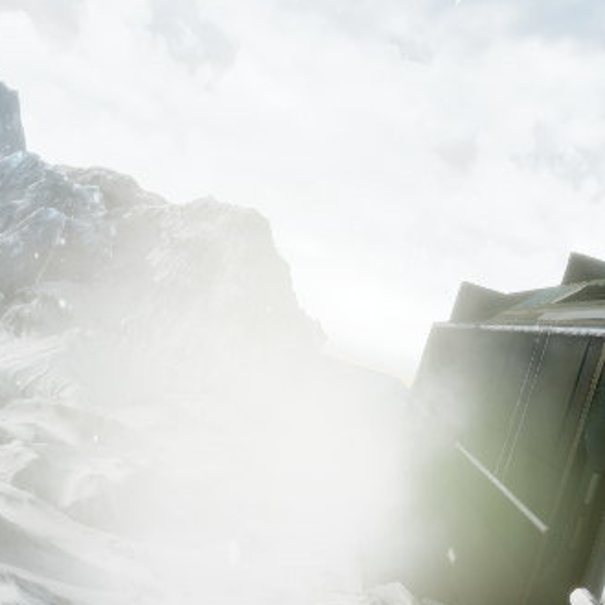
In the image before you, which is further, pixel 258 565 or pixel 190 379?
pixel 190 379

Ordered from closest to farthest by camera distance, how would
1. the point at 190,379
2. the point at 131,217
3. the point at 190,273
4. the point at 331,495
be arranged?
the point at 331,495
the point at 190,379
the point at 190,273
the point at 131,217

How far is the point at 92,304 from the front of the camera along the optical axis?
14.4 m

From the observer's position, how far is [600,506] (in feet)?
12.6

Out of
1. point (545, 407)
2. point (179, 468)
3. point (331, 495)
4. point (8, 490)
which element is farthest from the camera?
point (331, 495)

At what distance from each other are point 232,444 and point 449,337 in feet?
12.6

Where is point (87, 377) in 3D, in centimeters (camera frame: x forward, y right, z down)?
(1176, -429, 153)

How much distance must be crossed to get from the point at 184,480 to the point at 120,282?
30.5ft

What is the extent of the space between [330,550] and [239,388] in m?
7.19

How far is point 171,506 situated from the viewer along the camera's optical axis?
20.8 ft

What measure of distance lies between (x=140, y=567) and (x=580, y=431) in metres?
3.70

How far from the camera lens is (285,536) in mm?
6331

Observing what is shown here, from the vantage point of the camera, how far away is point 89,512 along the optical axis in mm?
5513

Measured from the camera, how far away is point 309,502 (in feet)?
25.3

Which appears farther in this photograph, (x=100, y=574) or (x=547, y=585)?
(x=100, y=574)

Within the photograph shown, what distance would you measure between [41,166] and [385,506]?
14893 mm

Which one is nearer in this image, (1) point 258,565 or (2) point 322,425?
(1) point 258,565

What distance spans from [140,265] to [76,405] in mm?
8030

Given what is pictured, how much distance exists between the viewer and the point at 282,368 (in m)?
13.9

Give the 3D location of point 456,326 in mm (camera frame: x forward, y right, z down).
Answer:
(8875, 2340, 380)

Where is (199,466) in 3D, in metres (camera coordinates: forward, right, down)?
(7.88, -1.39, 2.22)

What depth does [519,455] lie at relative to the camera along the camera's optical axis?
4.84m

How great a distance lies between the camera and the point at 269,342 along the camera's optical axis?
14435 millimetres
